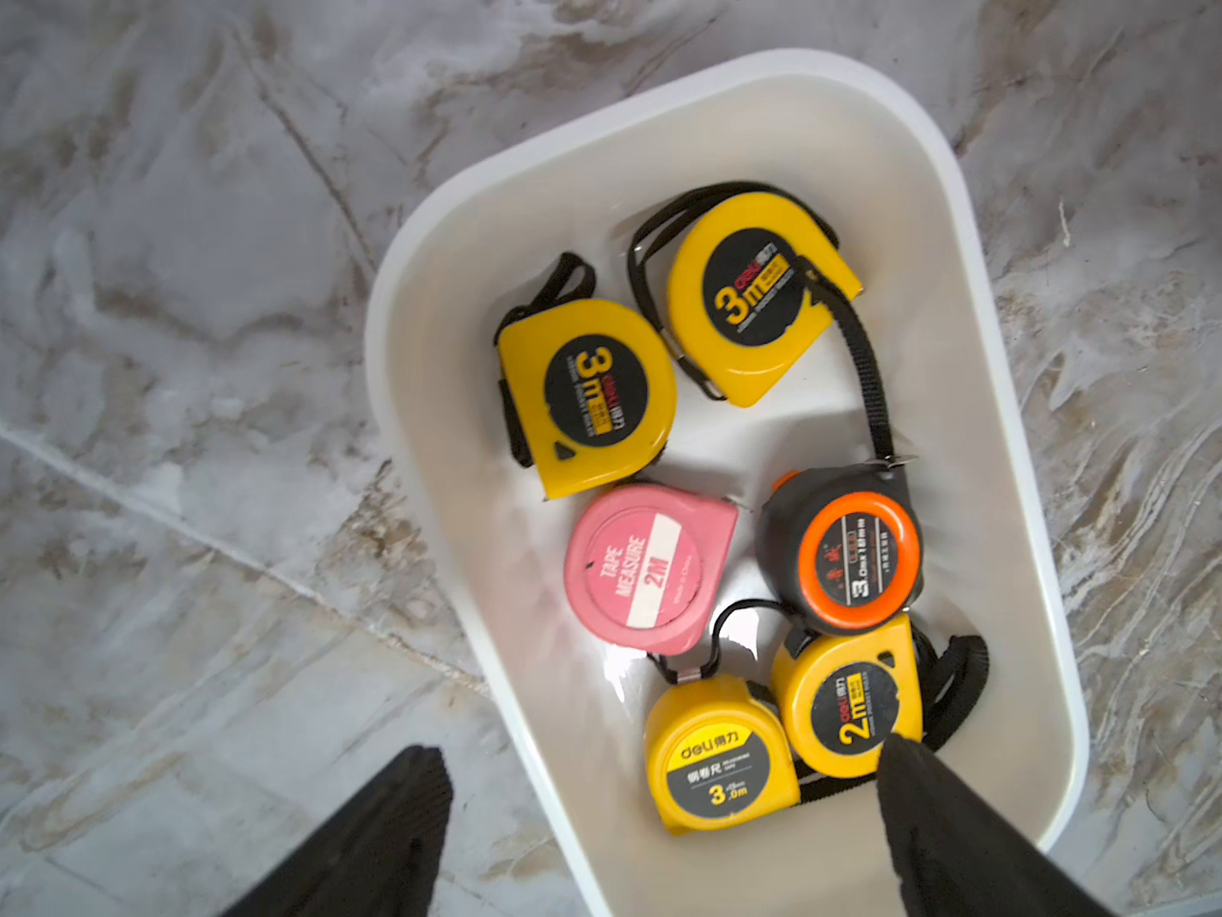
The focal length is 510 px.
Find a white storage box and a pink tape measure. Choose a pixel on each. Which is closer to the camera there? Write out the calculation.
White storage box: at (796, 119), depth ≈ 13.7 cm
Pink tape measure: at (649, 542), depth ≈ 18.6 cm
Compare the depths: 13.7 < 18.6
Closer to the camera: white storage box
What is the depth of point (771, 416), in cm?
20.3
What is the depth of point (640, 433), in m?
0.173
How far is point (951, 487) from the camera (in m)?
0.178
